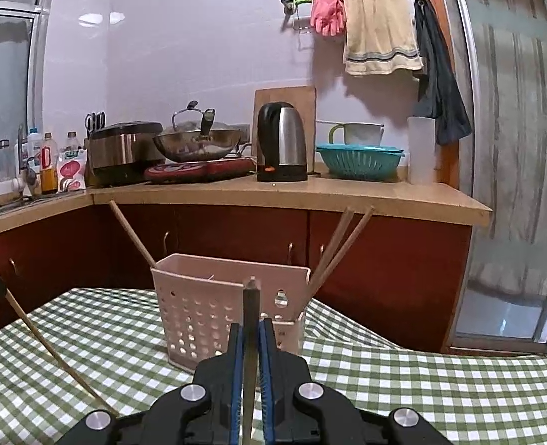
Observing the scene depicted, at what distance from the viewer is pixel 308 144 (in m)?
1.10

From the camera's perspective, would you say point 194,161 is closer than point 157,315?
No

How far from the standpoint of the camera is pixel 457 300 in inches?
23.56

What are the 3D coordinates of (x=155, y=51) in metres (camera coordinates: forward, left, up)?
(1.330, 0.584, 0.903)

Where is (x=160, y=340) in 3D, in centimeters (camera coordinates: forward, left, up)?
(42.9, 17.5, -18.2)

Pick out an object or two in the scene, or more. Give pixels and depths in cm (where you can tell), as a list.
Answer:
- slim grey metal chopstick (250, 369)
- basket (197, 309): 32.9 cm

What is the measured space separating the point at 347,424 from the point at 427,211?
23.23 inches

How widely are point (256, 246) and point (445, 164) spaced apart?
30.31 inches

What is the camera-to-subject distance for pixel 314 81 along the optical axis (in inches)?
44.46

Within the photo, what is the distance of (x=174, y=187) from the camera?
2.724ft

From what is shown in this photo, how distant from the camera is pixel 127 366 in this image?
0.36 metres

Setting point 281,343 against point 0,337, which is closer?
point 281,343

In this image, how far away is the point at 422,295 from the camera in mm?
622

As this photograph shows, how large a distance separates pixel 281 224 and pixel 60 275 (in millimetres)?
699

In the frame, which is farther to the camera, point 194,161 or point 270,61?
point 270,61

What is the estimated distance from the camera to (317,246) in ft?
2.24

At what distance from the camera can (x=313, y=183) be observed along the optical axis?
31.27 inches

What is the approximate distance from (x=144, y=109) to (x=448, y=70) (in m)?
1.39
